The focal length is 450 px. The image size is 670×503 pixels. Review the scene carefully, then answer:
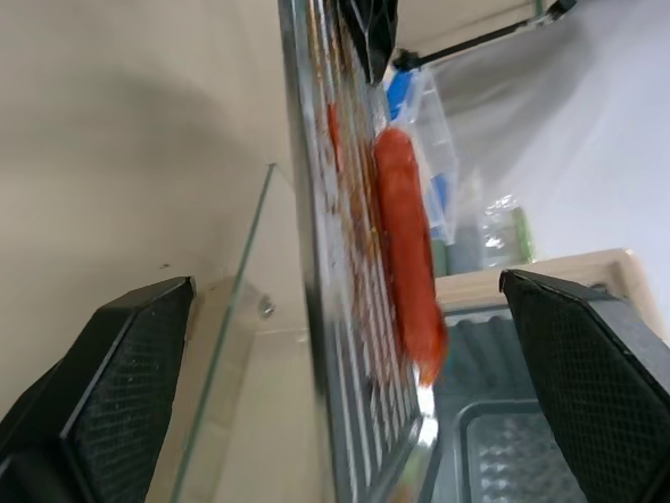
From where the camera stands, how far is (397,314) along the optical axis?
0.159m

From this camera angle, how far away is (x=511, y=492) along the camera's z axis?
0.407 m

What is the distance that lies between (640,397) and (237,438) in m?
0.204

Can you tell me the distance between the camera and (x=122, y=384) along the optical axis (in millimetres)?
66

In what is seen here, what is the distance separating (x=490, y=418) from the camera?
44.8 cm

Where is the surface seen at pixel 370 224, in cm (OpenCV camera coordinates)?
(1.1, -0.9, 14.5)

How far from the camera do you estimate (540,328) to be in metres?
0.086

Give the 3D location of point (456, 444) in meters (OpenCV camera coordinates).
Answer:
(0.126, 0.199, 0.464)

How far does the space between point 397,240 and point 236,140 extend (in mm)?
176

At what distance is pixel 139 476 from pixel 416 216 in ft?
0.399

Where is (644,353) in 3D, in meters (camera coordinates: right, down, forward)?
(0.044, 0.014, 0.064)

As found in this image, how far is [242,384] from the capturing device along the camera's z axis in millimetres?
241

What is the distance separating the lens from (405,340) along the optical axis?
0.525 ft

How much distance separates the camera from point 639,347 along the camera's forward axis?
6.4 cm

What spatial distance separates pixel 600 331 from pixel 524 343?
27mm

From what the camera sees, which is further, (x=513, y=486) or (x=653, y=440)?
(x=513, y=486)

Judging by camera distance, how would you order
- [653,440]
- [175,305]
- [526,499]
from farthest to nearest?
[526,499] → [175,305] → [653,440]

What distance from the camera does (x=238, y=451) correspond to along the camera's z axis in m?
0.226

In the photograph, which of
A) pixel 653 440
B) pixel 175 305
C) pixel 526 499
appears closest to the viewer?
pixel 653 440

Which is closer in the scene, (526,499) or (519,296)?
(519,296)

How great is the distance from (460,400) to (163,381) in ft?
1.417

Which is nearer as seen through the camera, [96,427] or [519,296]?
[96,427]

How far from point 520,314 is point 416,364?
7.5 centimetres
